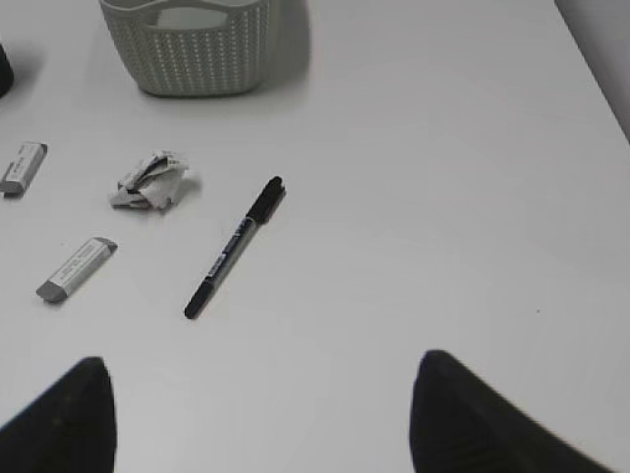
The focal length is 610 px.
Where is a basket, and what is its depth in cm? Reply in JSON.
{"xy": [185, 49], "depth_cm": 49.7}
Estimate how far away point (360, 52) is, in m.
0.58
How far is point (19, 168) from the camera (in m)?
0.48
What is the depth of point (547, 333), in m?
0.39
